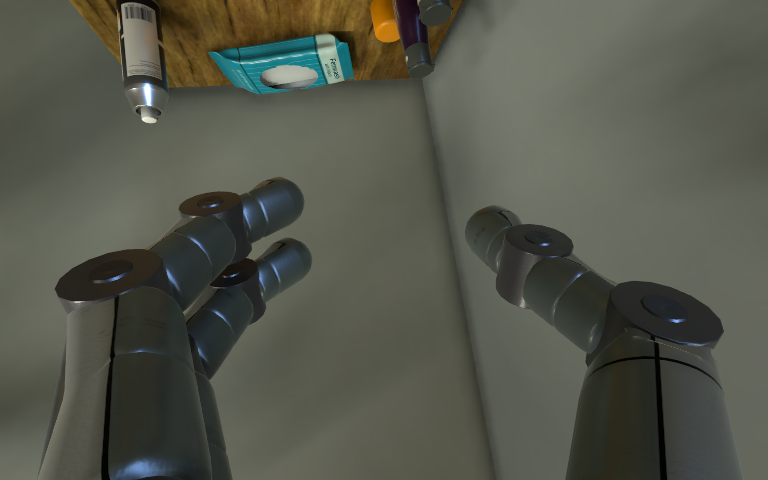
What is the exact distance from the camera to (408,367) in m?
0.680

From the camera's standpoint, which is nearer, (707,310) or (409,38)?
(707,310)

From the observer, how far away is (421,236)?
2.368 feet

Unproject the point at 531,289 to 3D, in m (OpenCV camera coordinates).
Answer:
(0.039, 0.013, 0.097)

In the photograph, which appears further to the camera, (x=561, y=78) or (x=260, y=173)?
(x=260, y=173)

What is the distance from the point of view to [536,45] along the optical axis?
42.3 cm

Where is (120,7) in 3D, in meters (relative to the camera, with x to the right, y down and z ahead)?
(-0.313, -0.276, 0.438)

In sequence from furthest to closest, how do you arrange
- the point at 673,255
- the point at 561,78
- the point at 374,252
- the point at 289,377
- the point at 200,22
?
1. the point at 374,252
2. the point at 289,377
3. the point at 200,22
4. the point at 561,78
5. the point at 673,255

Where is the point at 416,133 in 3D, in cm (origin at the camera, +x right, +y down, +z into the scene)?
(6.6, -21.7, 75.2)

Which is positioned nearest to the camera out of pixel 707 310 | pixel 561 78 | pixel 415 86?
pixel 707 310

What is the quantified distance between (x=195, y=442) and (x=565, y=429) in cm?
53.4

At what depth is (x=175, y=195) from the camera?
641mm

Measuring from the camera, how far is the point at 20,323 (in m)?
0.569

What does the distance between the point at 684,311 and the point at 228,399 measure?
67.3 centimetres

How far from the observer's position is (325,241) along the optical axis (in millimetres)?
682

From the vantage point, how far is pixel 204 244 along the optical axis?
0.087 meters

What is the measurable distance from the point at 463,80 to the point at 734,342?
1.603 feet

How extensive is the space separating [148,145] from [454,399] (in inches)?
28.16

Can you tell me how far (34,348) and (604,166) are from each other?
32.13 inches

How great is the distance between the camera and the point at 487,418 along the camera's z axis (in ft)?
2.245

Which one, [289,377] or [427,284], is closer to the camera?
[289,377]

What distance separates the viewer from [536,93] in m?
0.434

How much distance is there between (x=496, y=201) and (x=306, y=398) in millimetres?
457
